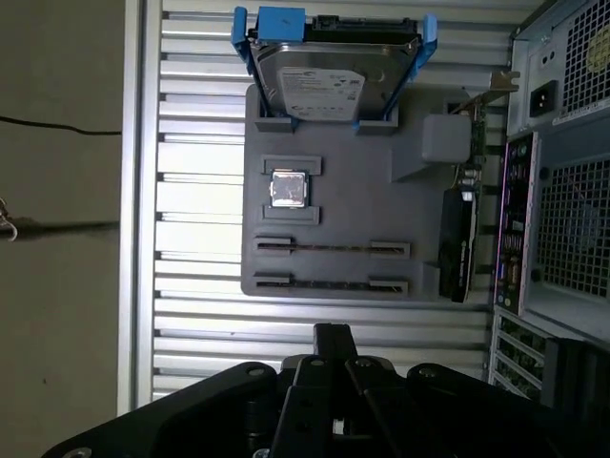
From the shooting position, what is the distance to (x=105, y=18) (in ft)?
3.75

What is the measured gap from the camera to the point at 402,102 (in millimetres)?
362

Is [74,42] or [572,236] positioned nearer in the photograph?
[572,236]

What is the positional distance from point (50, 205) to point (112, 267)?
27.9 cm

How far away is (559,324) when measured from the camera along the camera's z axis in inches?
10.62

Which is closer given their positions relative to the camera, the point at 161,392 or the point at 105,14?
the point at 161,392

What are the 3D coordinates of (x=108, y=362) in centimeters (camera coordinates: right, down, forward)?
(-62.4, 40.6, 117.9)

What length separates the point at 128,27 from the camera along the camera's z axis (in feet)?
1.20

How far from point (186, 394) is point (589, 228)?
27.1cm

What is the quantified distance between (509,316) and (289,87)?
0.27 meters

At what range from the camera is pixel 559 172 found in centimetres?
28.1

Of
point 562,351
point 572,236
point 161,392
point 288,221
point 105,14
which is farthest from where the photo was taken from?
point 105,14

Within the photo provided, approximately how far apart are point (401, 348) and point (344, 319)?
6.5 cm

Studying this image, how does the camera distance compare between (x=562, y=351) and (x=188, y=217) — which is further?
(x=188, y=217)

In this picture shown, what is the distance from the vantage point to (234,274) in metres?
0.38

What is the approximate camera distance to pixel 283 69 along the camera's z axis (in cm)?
24.4

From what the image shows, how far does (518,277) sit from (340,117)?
0.685 ft

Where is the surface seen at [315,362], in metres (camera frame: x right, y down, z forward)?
(0.003, 0.040, 0.117)

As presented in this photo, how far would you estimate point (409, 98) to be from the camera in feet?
1.19

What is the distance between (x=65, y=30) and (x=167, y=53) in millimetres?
1084

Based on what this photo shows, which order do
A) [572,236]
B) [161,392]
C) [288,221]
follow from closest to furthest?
[572,236]
[288,221]
[161,392]

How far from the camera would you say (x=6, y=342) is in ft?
3.89

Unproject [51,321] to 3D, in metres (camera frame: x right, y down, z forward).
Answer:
(-0.803, 0.277, 1.179)
